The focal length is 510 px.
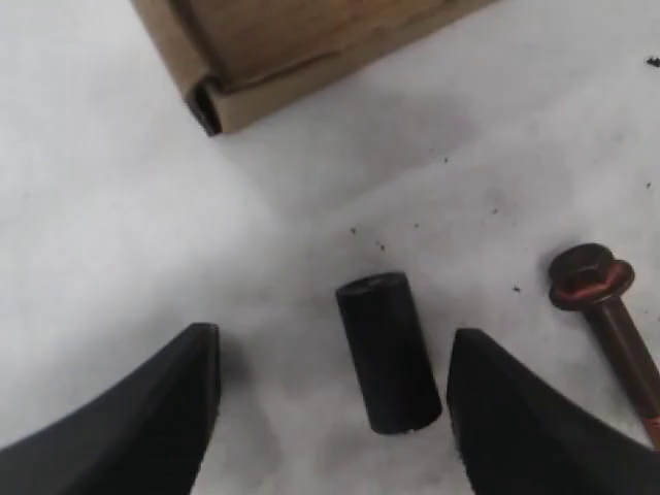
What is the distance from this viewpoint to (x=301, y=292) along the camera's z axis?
0.14 meters

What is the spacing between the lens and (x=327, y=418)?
0.14 meters

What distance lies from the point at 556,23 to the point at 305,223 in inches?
3.61

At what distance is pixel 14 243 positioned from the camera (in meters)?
0.13

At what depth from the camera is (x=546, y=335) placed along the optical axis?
0.15m

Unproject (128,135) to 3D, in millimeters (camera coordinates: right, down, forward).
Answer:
(-52, -23, 130)

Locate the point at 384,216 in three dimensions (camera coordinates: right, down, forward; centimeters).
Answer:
(1.5, -0.3, 14.0)

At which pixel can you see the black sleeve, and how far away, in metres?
(389, 354), 0.119 metres

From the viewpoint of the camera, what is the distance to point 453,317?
14.2 cm

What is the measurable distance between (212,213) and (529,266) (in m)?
0.09

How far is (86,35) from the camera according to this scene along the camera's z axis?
12.9 cm

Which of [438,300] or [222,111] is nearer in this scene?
[222,111]

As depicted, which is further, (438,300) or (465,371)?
(438,300)

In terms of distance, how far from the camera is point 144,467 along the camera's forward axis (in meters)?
0.08

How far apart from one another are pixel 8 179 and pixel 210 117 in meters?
0.06

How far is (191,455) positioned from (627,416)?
0.12 m

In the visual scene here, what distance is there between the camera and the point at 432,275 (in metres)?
0.14
